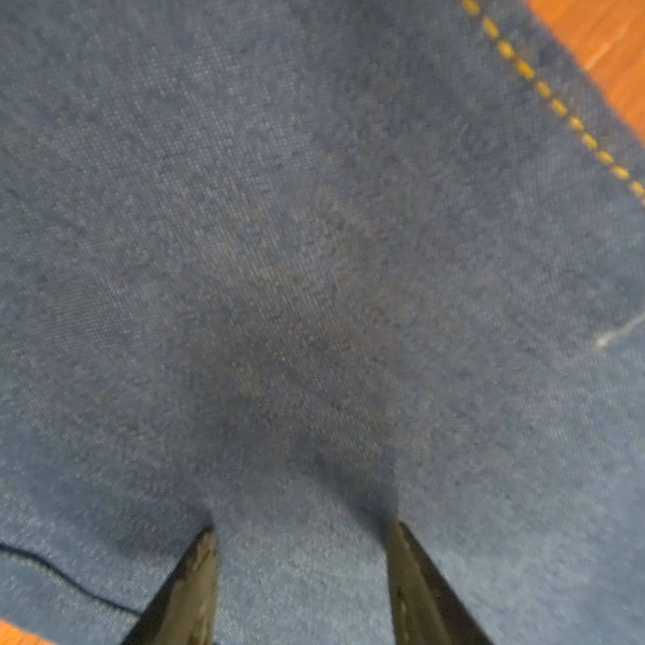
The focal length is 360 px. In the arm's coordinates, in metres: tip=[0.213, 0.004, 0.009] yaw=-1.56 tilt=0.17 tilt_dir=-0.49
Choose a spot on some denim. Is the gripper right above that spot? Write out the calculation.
Denim: at (229, 263)
Spot straight below the gripper: (303, 539)
Gap right in the picture ≈ -0.013 m
Gap up in the picture ≈ 0.067 m
Picture right, in the arm's axes = (cos(yaw), sin(yaw)) = (cos(-1.56), sin(-1.56)) = (0.011, -1.000)
Picture up, in the arm's axes = (-sin(yaw), cos(yaw)) = (1.000, 0.011)
Move = gap right × picture right + gap up × picture up = -0.013 × (0.011, -1.000) + 0.067 × (1.000, 0.011) = (0.067, 0.014) m
New position = tip + move = (0.213, 0.004) + (0.067, 0.014) = (0.280, 0.018) m
Length of the move = √(0.067² + 0.014²) = 0.068 m
Lined up (within 0.02 m)? 0.068 ≥ 0.02, so no
